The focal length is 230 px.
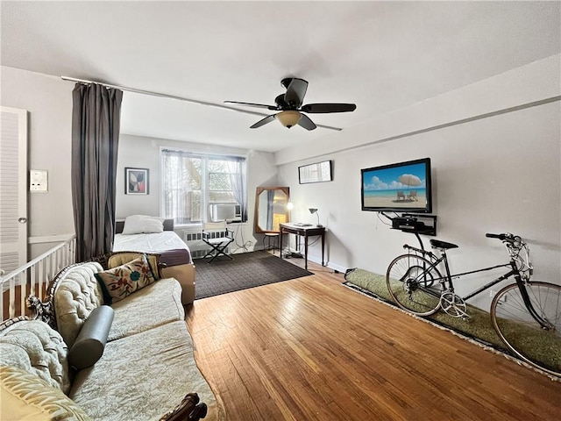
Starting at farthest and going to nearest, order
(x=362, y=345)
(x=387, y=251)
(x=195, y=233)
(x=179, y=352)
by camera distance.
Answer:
(x=195, y=233), (x=387, y=251), (x=362, y=345), (x=179, y=352)

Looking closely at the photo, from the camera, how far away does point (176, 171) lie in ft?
16.7

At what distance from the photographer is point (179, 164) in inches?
202

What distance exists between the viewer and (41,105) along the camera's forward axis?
211 centimetres

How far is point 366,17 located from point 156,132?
408cm

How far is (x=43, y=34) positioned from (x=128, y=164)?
3178 mm

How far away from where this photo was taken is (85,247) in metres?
2.23

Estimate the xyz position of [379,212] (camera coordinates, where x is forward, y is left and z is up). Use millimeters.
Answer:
(3555, -1540, -34)

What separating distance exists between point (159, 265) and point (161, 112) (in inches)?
86.0

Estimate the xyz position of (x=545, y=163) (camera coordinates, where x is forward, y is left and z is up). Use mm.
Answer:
(2129, -2459, 435)

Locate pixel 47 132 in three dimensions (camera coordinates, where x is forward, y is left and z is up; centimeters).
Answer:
(211, 214, 71)

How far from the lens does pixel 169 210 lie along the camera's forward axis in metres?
5.04

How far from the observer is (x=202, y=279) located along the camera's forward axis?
151 inches

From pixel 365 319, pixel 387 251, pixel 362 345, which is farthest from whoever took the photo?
pixel 387 251

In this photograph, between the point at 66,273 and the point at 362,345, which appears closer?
the point at 66,273

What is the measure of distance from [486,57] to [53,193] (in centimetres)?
408

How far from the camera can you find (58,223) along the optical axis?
2.17 metres

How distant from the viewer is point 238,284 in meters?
3.62

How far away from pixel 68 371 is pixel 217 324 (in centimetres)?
140

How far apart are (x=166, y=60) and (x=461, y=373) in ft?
11.6

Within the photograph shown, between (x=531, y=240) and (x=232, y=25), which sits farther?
(x=531, y=240)

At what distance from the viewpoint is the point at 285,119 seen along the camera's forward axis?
93.7 inches

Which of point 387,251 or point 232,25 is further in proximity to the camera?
point 387,251
